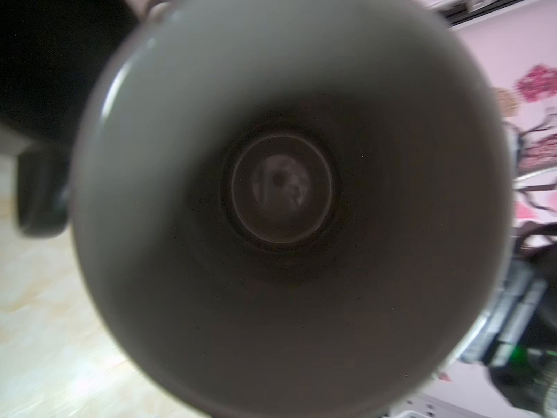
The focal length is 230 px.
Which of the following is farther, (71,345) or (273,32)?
(71,345)

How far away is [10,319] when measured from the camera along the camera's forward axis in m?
0.15

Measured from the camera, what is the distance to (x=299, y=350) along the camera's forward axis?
63 millimetres

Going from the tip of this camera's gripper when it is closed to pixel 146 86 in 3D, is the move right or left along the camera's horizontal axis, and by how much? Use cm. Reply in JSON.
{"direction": "left", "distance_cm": 2.9}

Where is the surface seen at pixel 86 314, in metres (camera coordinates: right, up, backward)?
(-0.150, -0.076, -0.187)

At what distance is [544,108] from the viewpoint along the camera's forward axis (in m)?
0.52

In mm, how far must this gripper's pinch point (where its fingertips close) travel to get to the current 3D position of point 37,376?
186

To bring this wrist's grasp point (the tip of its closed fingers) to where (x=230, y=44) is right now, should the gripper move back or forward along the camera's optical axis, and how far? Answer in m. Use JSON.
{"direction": "back", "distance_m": 0.043}

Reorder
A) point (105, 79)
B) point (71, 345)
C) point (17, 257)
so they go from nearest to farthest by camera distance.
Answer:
1. point (105, 79)
2. point (17, 257)
3. point (71, 345)

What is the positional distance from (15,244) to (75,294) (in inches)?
1.95

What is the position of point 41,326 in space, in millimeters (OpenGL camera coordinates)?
(-163, -75, -166)

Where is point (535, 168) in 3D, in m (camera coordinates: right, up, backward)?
(0.602, 0.089, -0.533)

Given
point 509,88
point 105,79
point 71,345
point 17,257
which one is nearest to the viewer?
point 105,79

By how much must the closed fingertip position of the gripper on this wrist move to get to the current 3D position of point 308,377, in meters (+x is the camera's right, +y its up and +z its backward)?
(0.007, 0.011, 0.041)

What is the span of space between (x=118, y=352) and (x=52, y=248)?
0.319 ft

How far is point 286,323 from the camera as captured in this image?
0.241 feet

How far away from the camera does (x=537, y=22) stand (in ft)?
1.71

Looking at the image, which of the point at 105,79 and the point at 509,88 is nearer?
the point at 105,79

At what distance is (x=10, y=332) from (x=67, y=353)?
38 millimetres

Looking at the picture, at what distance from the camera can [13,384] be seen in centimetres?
15.5

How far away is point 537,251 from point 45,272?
0.38 meters

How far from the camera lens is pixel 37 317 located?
0.540 ft

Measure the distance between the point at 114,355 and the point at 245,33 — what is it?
0.823ft

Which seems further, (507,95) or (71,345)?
(507,95)

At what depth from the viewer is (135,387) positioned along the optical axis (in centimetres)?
21.7

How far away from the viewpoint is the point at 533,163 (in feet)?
1.76

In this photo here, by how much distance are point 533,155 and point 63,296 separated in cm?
85.7
